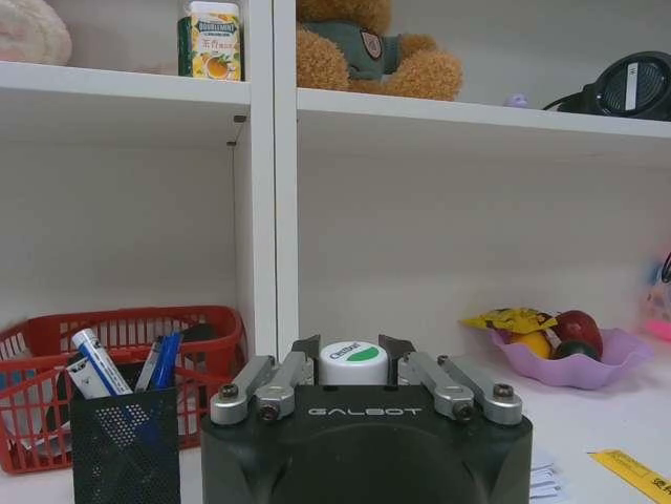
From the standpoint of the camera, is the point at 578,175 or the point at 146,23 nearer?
the point at 146,23

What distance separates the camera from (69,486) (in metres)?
0.357

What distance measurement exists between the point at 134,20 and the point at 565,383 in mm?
737

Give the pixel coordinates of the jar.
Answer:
[353, 362]

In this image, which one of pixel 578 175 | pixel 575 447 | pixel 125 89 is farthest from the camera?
pixel 578 175

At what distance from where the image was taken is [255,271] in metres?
0.343

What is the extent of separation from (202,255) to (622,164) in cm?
72.4

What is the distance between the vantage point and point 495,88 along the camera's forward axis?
67.1 centimetres

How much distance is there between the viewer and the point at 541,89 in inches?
27.41

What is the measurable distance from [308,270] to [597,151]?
0.439 m

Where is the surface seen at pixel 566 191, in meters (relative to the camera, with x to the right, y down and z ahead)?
(0.420, -0.114, 0.727)

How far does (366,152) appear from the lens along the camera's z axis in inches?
22.88

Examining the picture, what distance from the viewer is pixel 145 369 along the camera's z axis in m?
0.357

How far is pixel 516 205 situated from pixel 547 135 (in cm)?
26.2

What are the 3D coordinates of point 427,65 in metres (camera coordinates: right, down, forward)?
(0.097, -0.192, 0.412)

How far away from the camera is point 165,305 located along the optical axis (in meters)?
0.547

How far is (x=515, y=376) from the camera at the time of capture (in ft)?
1.986
